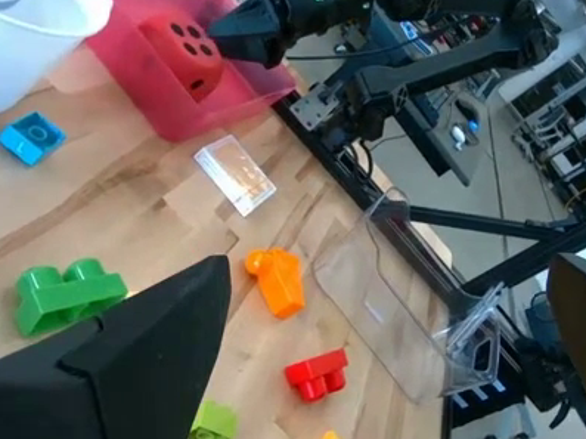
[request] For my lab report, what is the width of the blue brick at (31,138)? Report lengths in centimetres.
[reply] To fit around the blue brick at (31,138), the fingers should spread 3.7 centimetres.
